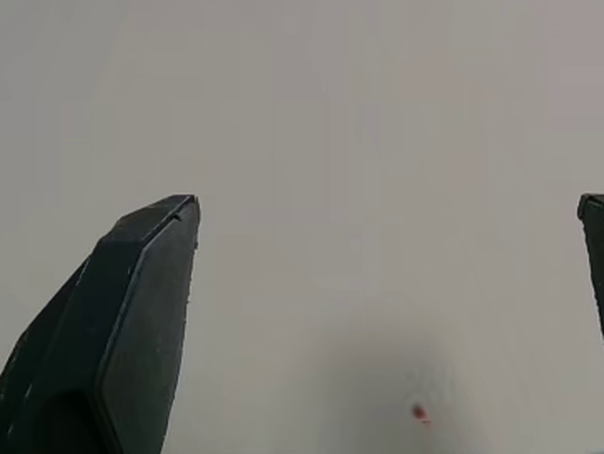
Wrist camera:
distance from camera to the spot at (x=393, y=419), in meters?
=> 0.18 m
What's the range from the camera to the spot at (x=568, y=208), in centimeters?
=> 22 cm
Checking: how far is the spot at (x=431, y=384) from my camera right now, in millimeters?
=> 187 mm
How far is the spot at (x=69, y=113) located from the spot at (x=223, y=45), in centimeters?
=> 7 cm
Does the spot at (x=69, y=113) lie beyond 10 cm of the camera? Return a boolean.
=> true
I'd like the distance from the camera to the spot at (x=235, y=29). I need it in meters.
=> 0.29 m
